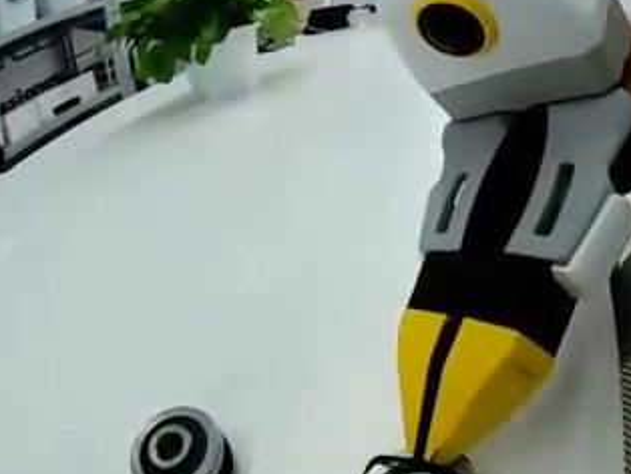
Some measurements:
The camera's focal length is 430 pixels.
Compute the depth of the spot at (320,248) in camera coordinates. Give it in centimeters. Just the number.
27.0
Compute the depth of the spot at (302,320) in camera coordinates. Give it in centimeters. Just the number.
21.7
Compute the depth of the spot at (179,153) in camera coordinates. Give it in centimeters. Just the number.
51.6
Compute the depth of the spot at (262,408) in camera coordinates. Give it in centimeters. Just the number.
17.5
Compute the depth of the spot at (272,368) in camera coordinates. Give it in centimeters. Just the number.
19.3
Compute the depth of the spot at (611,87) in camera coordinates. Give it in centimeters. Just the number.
10.4
